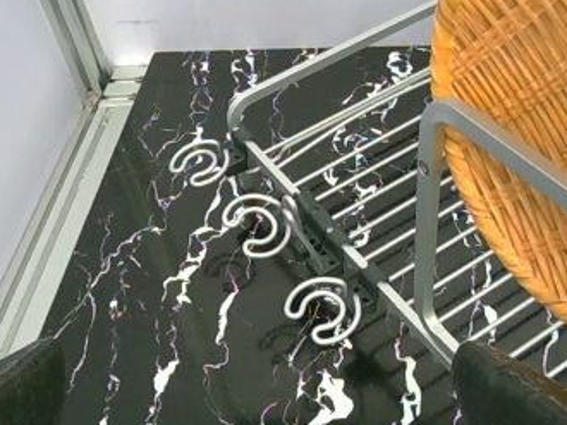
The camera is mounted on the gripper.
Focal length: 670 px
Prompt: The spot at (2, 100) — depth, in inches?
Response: 24.8 in

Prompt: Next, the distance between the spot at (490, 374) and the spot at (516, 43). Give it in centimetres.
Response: 17.3 cm

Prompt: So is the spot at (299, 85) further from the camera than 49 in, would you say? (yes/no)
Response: no

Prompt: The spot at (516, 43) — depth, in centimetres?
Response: 26.3 cm

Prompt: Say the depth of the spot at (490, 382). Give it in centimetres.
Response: 12.6 cm

